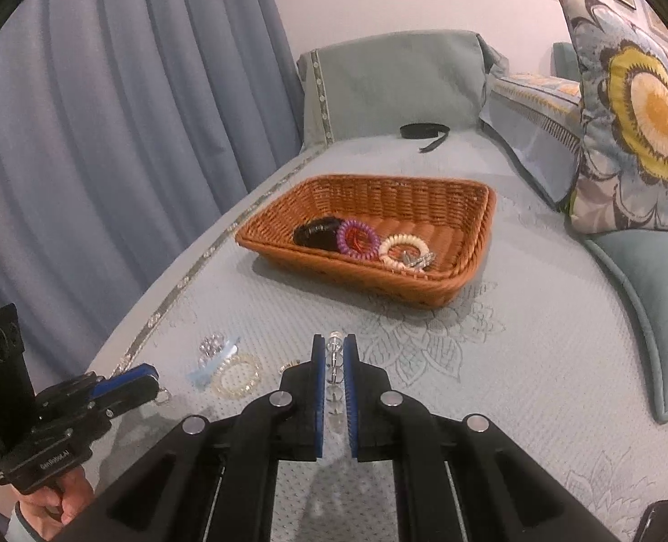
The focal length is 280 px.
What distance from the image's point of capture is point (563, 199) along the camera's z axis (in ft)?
1.097

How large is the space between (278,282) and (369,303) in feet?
0.409

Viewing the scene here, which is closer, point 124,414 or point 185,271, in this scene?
point 124,414

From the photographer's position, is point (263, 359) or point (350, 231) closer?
point (263, 359)

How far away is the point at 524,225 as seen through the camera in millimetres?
333

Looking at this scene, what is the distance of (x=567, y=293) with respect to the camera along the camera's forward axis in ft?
0.739

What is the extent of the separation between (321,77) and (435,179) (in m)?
0.972

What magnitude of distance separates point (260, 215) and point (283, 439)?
1.112 feet

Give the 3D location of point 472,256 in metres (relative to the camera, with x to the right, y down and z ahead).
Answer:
(0.112, -0.012, 0.205)

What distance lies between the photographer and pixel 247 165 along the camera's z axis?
0.858 meters

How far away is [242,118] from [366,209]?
0.660 meters

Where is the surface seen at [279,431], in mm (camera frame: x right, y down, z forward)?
(-16, 46, 69)

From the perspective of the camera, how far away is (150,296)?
438 millimetres

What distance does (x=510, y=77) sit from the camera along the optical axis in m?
0.623

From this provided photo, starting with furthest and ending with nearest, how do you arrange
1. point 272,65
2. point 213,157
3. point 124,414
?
point 272,65, point 213,157, point 124,414

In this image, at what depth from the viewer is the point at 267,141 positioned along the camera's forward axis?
0.913 m

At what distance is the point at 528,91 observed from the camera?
0.461 m

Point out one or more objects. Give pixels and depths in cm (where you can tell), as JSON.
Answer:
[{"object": "clear bead bracelet", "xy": [334, 368]}, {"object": "black strap", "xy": [423, 133], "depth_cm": 85.4}, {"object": "blue cushion", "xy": [643, 300]}, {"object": "pale bead bracelet", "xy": [239, 375]}, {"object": "brown wicker basket", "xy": [372, 236], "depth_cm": 31.6}]
